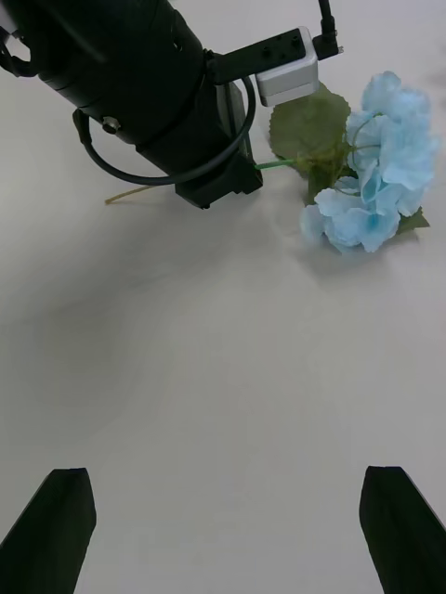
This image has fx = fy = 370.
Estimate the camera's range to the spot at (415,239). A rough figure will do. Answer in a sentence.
Seen from the camera, the spot at (415,239) lies at a depth of 32 centimeters.

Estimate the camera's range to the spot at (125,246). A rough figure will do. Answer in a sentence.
Seen from the camera, the spot at (125,246) lies at a depth of 36 centimeters.

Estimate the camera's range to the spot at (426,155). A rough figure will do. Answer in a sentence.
Seen from the camera, the spot at (426,155) lies at a depth of 27 centimeters.

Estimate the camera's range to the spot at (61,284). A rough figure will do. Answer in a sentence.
Seen from the camera, the spot at (61,284) lies at a depth of 35 centimeters.

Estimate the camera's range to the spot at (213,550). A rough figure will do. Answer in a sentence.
Seen from the camera, the spot at (213,550) lies at a depth of 25 centimeters.

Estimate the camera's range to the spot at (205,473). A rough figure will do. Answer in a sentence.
Seen from the camera, the spot at (205,473) lies at a depth of 27 centimeters.

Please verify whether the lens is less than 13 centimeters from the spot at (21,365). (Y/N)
N.

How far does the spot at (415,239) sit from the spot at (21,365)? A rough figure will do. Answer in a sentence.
The distance of the spot at (21,365) from the spot at (415,239) is about 37 centimeters.

